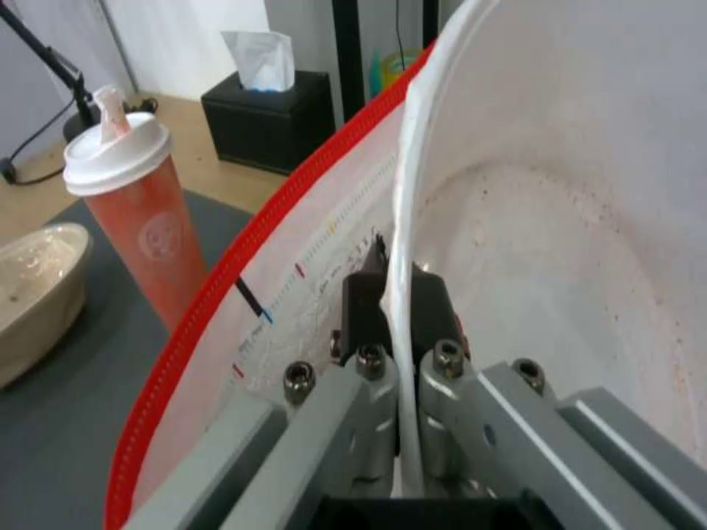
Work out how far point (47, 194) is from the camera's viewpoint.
694 mm.
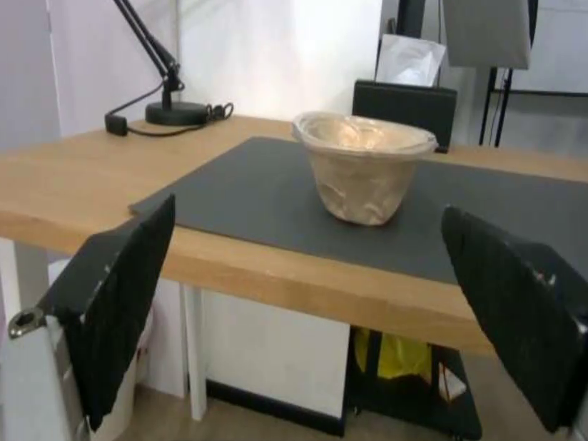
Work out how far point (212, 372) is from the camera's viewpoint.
1206 mm.
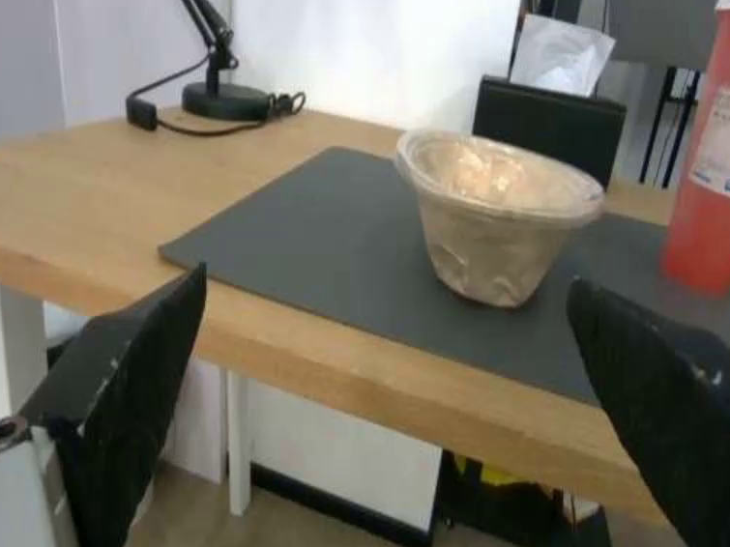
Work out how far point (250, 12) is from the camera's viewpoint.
920 mm.
